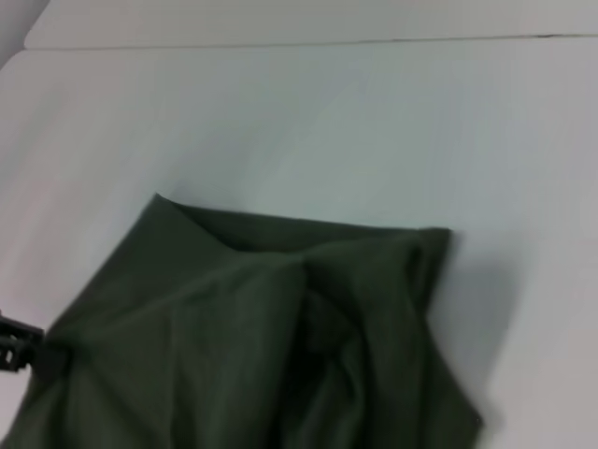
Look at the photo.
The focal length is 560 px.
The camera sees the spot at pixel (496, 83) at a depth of thirty-eight centimetres.
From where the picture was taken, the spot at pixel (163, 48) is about sixty-one centimetres away.
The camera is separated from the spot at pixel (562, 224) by thirty-one centimetres.
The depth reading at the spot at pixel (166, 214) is forty-six centimetres.
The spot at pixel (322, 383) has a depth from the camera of thirty-one centimetres.
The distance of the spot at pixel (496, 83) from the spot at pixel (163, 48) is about thirty-eight centimetres.
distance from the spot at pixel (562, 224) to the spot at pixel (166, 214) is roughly twenty-nine centimetres
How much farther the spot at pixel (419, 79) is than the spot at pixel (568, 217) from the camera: ten centimetres.
